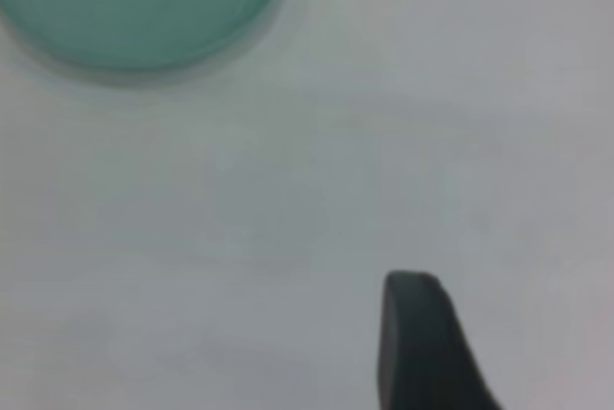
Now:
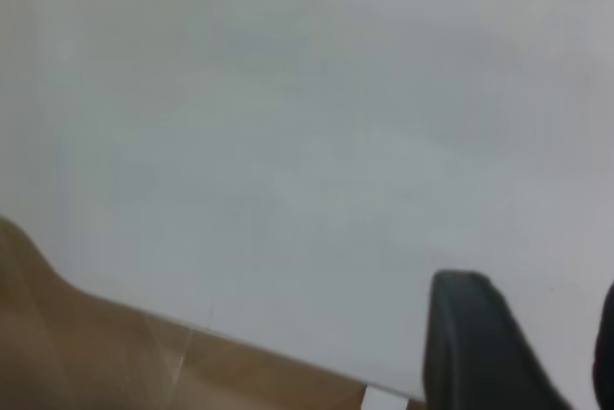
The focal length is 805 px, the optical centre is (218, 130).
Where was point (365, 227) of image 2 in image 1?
[195, 332]
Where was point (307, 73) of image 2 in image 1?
[125, 194]
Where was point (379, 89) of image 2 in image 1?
[194, 201]
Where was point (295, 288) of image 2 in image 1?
[132, 404]
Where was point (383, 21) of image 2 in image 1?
[190, 140]
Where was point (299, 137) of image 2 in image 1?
[123, 255]
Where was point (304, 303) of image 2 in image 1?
out of view
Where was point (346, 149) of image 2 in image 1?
[169, 260]
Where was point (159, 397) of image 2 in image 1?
out of view
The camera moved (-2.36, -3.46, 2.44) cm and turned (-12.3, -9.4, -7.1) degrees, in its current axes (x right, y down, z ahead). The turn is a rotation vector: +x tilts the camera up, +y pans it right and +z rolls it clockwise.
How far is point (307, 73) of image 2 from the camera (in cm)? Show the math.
Match in image 1: (125, 194)
Lens distortion: small
Corrected for the turn = (125, 194) rotated by (12.3, 9.4, 7.1) degrees = (261, 17)
Parallax in y = 17 - 73 = -56 px
Pixels from centre = 17 - 130 = -113 px
Depth = (focal length × move down - pixels from centre × move ahead) / parallax = (805 × (-3.46) - (-113) × 2.44) / (-56) = (-2785.3 - (-275.72)) / (-56) = -2509.58 / (-56) = 44.8 cm
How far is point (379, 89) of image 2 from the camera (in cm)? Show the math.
Match in image 1: (194, 201)
Lens distortion: small
Corrected for the turn = (194, 201) rotated by (12.3, 9.4, 7.1) degrees = (329, 32)
Parallax in y = 32 - 89 = -57 px
Pixels from centre = 32 - 130 = -98 px
Depth = (focal length × move down - pixels from centre × move ahead) / parallax = (805 × (-3.46) - (-98) × 2.44) / (-57) = (-2785.3 - (-239.12)) / (-57) = -2546.18 / (-57) = 44.7 cm
